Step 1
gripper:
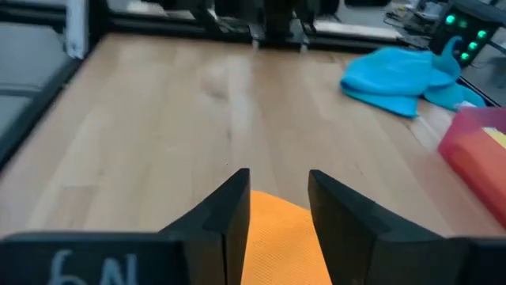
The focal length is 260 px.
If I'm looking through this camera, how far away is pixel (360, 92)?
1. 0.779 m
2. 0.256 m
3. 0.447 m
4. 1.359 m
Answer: 3
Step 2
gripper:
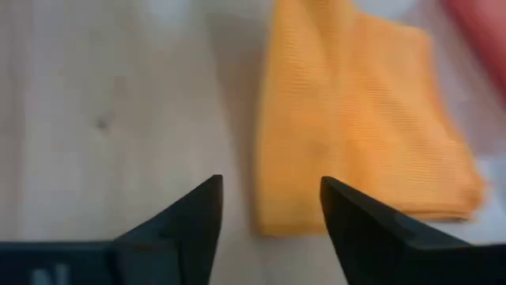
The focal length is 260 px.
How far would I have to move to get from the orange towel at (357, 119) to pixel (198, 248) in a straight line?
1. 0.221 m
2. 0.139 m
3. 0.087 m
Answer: 2
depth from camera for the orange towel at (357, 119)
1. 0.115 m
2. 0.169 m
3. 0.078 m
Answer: 2
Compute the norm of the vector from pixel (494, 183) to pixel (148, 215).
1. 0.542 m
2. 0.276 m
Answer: 2
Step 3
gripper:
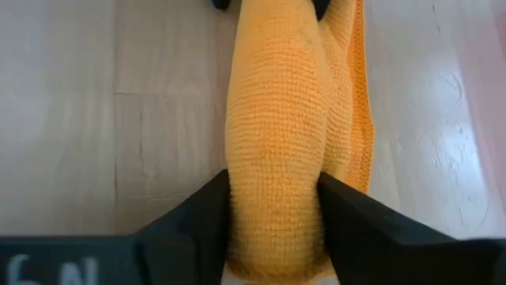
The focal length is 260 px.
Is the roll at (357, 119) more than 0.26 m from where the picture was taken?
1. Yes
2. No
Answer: 2
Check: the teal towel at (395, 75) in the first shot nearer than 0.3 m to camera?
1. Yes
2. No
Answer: 2
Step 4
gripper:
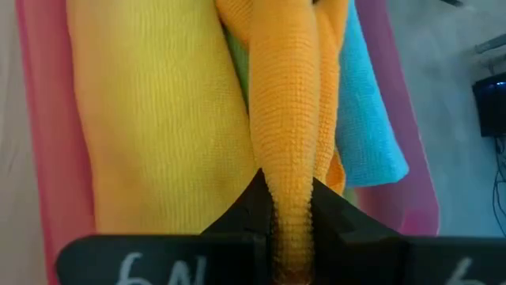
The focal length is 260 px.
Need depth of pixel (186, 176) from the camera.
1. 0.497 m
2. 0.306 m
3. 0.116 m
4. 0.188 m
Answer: 3
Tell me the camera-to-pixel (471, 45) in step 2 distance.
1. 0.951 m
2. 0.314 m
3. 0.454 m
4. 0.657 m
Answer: 2
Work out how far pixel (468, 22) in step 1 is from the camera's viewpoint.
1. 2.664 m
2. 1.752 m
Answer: 1
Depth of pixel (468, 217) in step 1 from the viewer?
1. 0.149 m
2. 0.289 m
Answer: 2
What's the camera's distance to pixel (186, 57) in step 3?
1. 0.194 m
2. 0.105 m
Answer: 2
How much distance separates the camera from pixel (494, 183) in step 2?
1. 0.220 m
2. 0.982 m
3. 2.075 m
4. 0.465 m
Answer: 1
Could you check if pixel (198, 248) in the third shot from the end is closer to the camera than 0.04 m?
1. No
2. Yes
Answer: 1
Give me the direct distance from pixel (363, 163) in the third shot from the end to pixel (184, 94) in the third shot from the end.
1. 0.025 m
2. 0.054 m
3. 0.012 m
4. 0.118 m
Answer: 4
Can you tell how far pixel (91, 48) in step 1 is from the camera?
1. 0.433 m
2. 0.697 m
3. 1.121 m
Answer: 1
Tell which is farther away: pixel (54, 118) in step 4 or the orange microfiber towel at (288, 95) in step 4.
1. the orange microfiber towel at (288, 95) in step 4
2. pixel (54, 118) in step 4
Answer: 2
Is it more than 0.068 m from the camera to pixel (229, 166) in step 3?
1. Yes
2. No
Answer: 1
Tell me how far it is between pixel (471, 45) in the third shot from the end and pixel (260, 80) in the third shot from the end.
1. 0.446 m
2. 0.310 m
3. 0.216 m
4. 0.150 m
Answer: 2
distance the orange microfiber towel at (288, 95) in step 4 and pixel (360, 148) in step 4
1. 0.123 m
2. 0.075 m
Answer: 2
